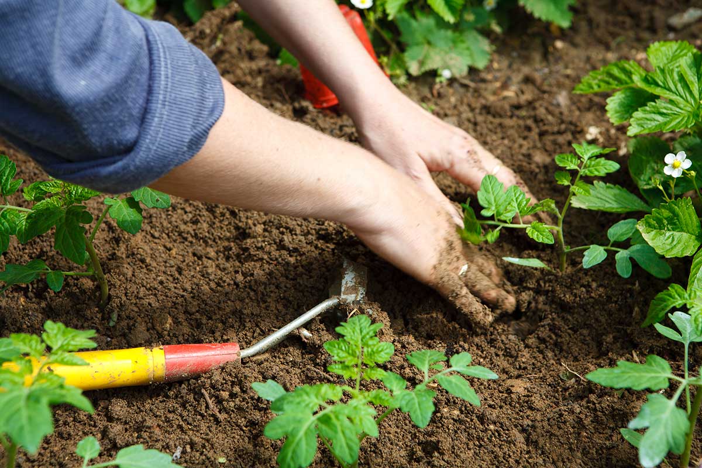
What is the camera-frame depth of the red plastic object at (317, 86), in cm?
120.3
